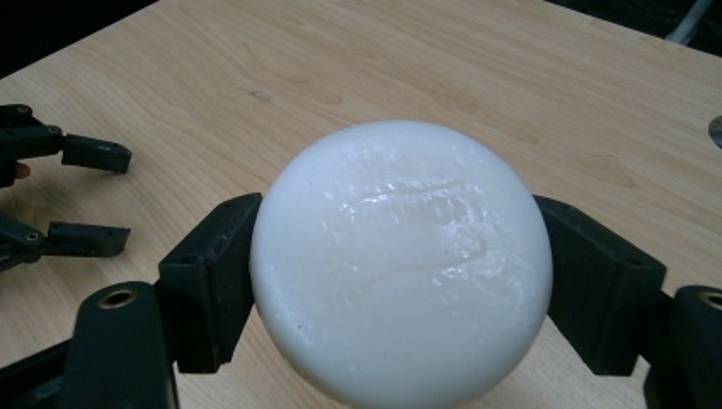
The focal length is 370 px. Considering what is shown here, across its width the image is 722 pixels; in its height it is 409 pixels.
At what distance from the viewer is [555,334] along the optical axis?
196mm

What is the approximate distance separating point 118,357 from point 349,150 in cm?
5.5

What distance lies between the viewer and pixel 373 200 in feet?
0.252

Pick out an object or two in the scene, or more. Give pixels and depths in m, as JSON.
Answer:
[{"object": "white ball", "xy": [401, 264], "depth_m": 0.073}]

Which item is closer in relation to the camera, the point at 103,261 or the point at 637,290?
the point at 637,290

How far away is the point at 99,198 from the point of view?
0.272 meters

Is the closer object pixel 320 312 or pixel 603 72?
pixel 320 312

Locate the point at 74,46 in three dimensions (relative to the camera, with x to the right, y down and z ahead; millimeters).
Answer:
(-300, -165, 385)

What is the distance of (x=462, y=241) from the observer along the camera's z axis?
0.243 ft

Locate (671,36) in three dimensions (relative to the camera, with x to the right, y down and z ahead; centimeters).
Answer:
(104.4, -56.2, 123.4)

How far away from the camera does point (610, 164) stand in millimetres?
254

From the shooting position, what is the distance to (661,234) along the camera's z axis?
0.734ft

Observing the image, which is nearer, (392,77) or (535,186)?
(535,186)

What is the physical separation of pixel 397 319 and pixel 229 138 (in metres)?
0.262

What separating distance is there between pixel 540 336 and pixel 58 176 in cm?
35.6

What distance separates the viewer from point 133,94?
1.100 ft

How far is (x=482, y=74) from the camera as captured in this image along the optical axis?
314 mm

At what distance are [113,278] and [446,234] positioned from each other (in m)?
0.241
